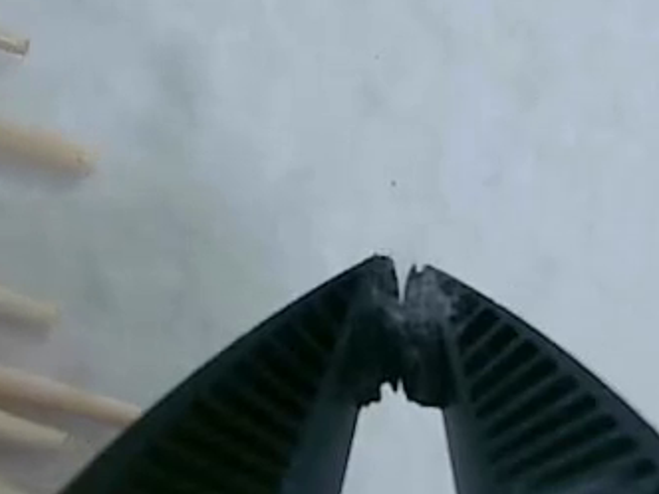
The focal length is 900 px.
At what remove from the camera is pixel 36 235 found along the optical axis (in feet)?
0.51

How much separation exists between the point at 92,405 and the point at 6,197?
3.7cm

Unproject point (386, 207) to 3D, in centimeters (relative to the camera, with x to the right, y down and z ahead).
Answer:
(1.0, -0.7, 16.4)

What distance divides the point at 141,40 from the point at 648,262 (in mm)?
103

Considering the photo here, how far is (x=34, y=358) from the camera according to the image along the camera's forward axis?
153 millimetres

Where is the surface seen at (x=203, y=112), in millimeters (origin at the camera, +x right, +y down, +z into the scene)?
(-22, -24, 163)

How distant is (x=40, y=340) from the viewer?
15.3cm

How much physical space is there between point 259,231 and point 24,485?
0.05 metres

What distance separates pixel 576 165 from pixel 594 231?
0.044ft

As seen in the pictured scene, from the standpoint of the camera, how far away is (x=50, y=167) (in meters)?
0.16

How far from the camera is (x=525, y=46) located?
0.17 meters

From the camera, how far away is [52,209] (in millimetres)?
157

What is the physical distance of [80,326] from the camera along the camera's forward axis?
6.07 inches

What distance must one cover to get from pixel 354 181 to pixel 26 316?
0.06m

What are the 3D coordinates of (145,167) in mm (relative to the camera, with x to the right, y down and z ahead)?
(-31, -14, 160)

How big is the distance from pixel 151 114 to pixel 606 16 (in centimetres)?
9.3

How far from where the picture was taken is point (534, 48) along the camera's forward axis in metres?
0.17

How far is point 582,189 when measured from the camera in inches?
6.69
